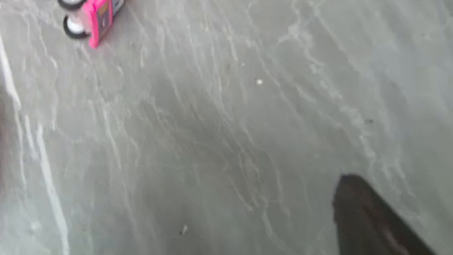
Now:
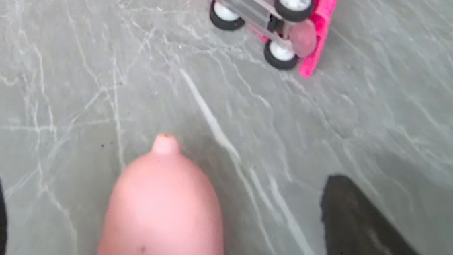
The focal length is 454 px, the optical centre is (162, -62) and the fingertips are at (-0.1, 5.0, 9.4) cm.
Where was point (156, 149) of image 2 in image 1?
out of view
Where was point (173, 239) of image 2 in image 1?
out of view
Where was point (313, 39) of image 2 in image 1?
[91, 23]
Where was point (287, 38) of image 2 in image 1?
[79, 16]
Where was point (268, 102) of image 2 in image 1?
[57, 64]
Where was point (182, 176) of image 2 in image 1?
out of view
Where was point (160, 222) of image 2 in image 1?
out of view
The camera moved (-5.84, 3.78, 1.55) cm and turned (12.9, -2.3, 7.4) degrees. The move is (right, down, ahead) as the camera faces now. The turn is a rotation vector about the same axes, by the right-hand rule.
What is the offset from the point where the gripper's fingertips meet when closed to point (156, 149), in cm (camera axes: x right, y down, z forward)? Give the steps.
Same point in image 1: out of view, so can't triangulate
Depth ≈ 11.7 cm
Right of the camera ≈ -0.2 cm
Down from the camera ≈ 5.1 cm
From the fingertips = (right, down, depth) − fingertips = (-0.2, 5.1, 11.7) − (-0.1, 5.0, 9.4) = (-0.1, 0.1, 2.3) cm
Would closing now pinch that exact spot? no
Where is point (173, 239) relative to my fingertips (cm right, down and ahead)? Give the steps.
Same point in image 1: out of view, so can't triangulate
Depth ≈ 10.4 cm
Right of the camera ≈ 0.3 cm
Down from the camera ≈ 6.5 cm
From the fingertips = (right, down, depth) − fingertips = (0.3, 6.5, 10.4) − (-0.1, 5.0, 9.4) = (0.4, 1.5, 1.0) cm
Would closing now pinch that exact spot? maybe
